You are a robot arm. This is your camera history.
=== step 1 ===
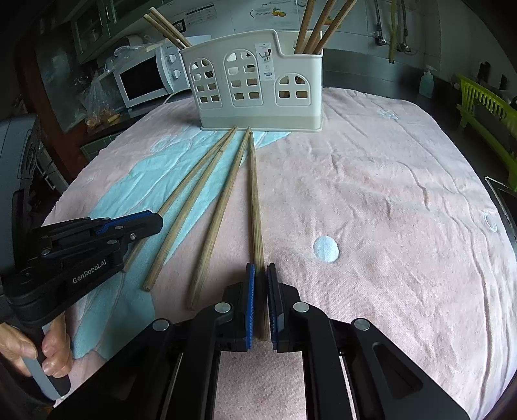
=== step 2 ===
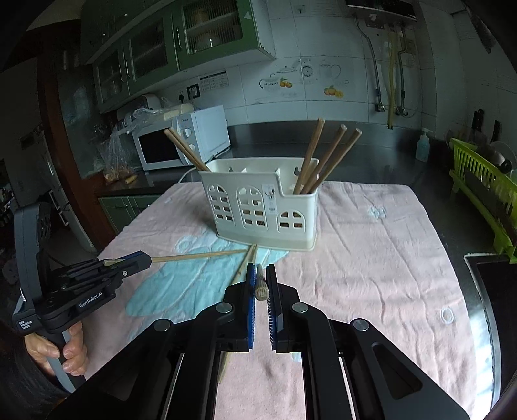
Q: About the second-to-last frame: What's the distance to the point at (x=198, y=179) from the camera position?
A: 0.205 meters
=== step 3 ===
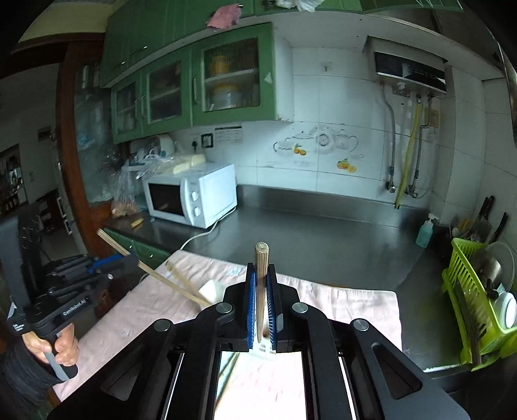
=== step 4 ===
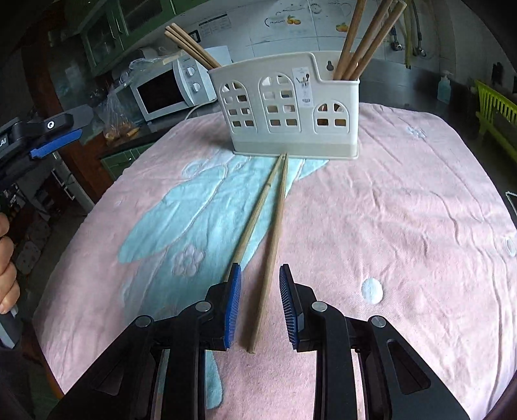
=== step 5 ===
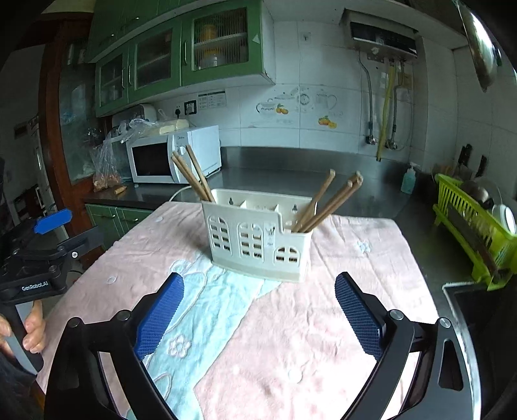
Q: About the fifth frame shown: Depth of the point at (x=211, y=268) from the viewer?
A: 0.391 meters
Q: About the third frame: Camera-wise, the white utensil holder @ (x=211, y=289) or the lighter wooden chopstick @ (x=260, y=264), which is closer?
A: the lighter wooden chopstick
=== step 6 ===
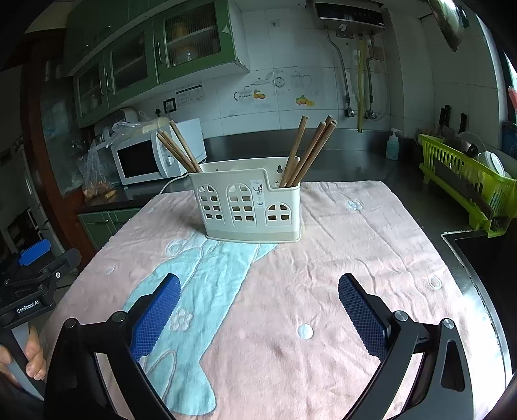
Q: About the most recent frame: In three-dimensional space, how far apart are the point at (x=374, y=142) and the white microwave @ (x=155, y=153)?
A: 1.140 meters
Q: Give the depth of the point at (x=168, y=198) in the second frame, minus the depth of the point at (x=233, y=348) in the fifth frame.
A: 0.347 meters
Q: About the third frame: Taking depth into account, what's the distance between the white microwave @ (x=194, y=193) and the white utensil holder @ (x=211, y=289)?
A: 0.538 meters
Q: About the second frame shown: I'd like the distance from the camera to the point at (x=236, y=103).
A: 0.966 meters
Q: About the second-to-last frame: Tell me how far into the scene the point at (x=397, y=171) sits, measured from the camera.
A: 0.888 meters
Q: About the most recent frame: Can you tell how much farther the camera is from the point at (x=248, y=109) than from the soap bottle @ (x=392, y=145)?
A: 0.203 meters
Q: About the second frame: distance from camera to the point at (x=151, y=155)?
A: 0.903 meters
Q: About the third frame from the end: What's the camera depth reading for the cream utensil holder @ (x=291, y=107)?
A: 0.211 meters
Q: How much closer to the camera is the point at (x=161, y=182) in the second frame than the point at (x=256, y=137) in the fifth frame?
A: 0.242 meters
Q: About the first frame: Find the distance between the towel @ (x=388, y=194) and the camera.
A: 0.154 meters
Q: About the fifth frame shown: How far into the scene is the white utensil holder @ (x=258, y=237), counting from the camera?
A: 0.324 meters
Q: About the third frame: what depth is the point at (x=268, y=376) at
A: 0.314 meters
